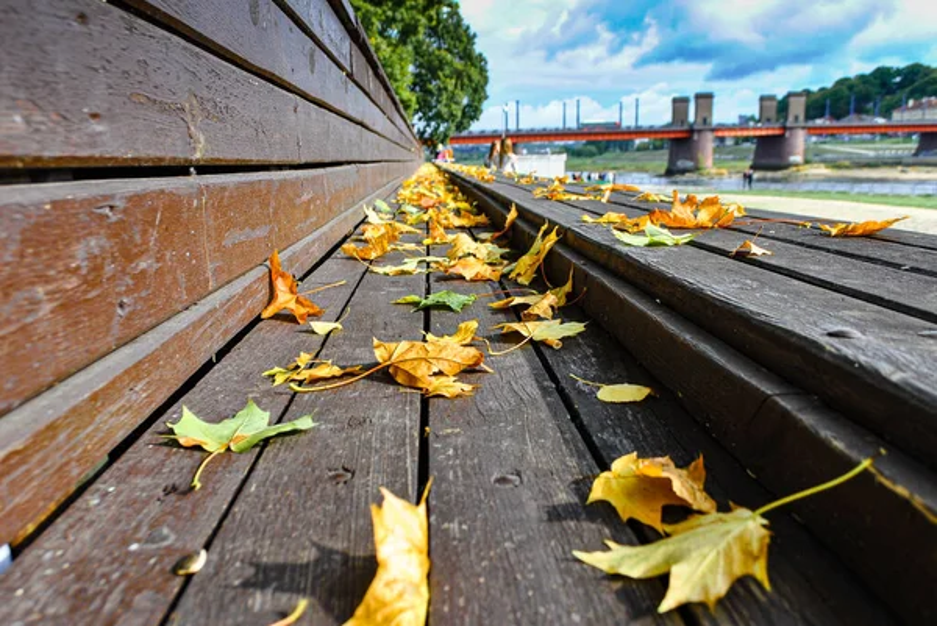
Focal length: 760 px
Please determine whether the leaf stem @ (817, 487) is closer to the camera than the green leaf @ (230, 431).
yes
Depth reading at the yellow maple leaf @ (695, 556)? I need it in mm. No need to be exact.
That's 450 millimetres.
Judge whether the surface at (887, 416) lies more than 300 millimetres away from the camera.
yes
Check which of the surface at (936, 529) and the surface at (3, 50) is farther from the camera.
Farther: the surface at (3, 50)
